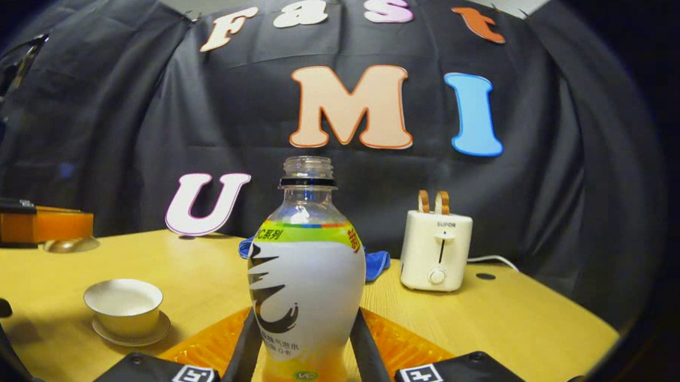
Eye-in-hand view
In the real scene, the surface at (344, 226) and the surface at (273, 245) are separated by 3.6 centimeters, point to point.
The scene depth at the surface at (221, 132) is 88.4 centimeters.
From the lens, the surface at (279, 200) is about 83.0 centimeters away.
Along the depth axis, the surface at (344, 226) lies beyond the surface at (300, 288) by 2.1 centimeters.
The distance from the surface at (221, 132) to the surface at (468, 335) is 106.2 centimeters.
